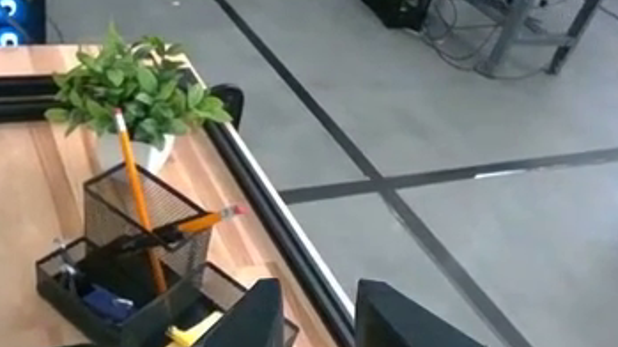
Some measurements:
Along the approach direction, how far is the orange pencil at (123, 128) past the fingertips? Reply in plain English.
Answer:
The approach-axis offset between the TCP and the orange pencil at (123, 128) is 42 cm.
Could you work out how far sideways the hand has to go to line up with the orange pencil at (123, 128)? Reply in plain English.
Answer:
For the fingers to line up with the orange pencil at (123, 128), the hand should shift 15 cm to the left.
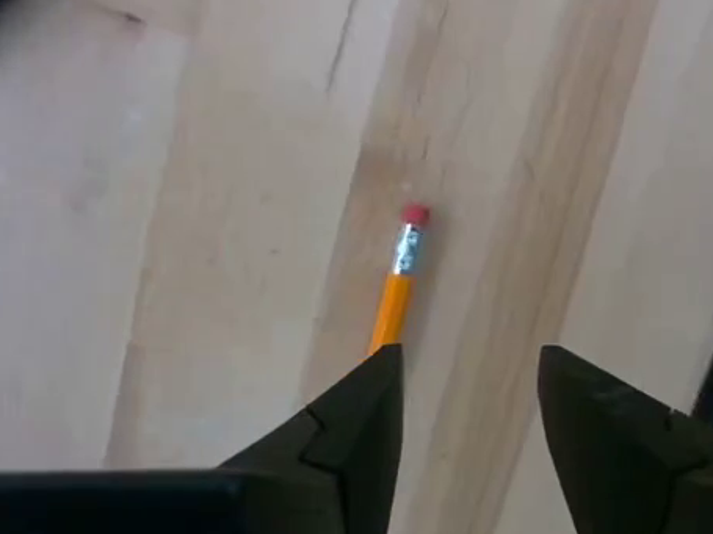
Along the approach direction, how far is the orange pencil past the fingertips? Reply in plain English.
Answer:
The approach-axis offset between the TCP and the orange pencil is 3 cm.
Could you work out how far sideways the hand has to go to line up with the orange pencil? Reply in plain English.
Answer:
For the fingers to line up with the orange pencil, the hand should shift 2 cm to the left.
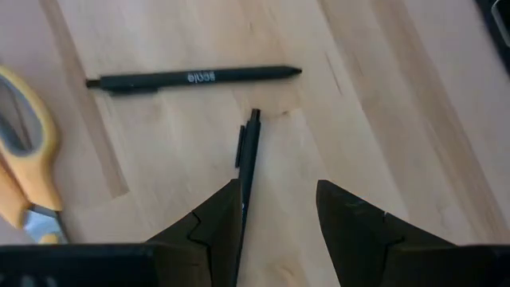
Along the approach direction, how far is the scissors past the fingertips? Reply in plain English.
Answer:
The approach-axis offset between the TCP and the scissors is 4 cm.
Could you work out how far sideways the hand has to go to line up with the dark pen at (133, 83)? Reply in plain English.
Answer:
For the fingers to line up with the dark pen at (133, 83), the hand should shift 9 cm to the left.
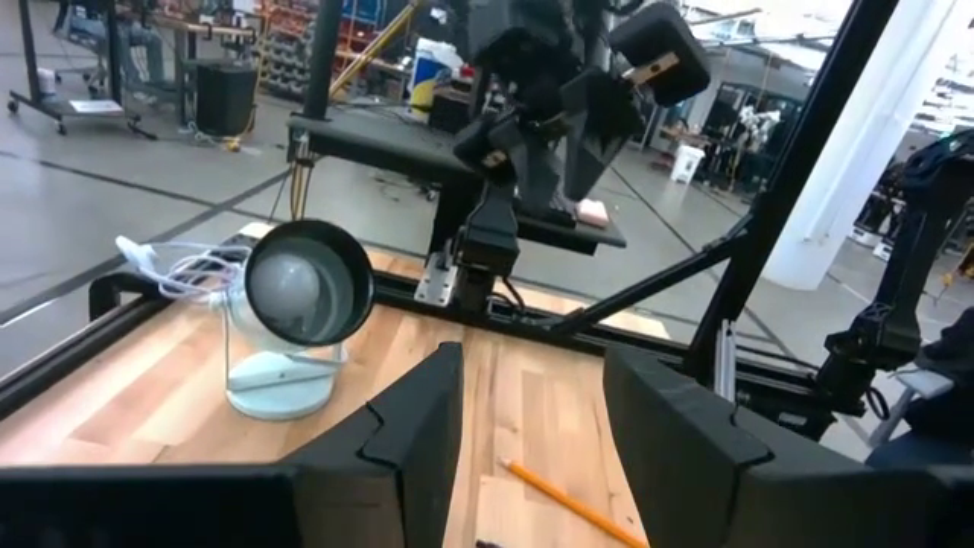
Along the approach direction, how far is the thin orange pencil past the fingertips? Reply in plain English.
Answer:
The approach-axis offset between the TCP and the thin orange pencil is 32 cm.
